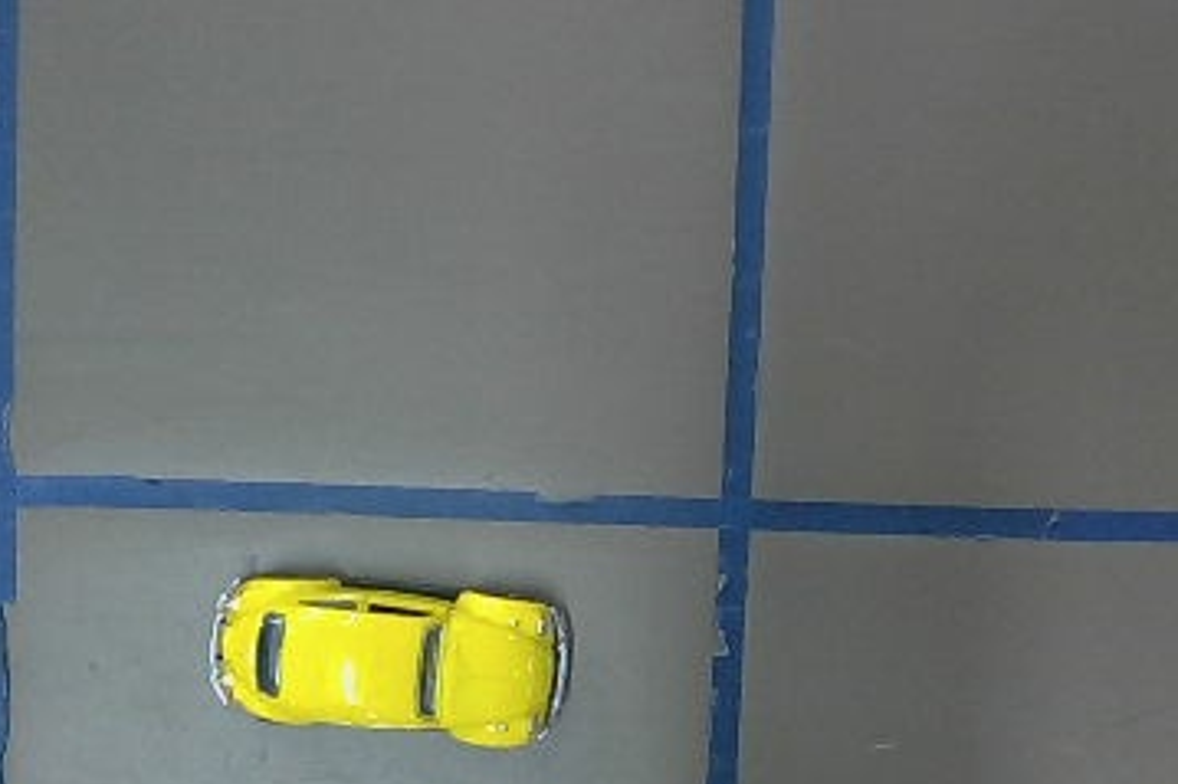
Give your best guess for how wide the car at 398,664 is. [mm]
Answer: around 43 mm
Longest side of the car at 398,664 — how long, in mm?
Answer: around 112 mm
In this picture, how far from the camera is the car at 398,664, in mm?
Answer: around 464 mm
